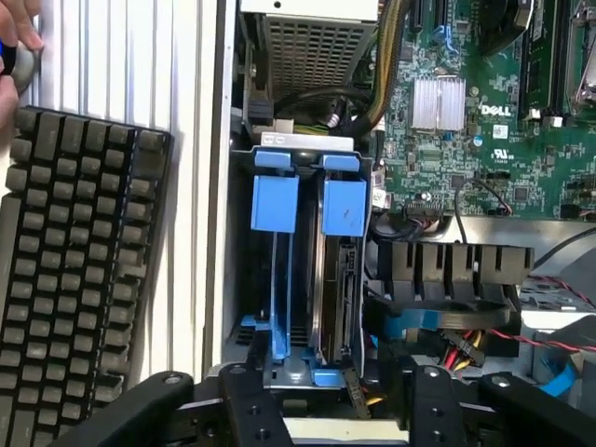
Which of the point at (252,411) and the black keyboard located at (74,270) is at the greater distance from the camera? the black keyboard located at (74,270)
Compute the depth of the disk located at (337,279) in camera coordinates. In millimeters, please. 186 mm
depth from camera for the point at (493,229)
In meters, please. 0.33 m
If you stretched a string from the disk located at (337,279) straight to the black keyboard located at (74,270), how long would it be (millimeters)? 235 mm
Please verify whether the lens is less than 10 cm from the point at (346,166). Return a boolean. false
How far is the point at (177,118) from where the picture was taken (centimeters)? 33 cm
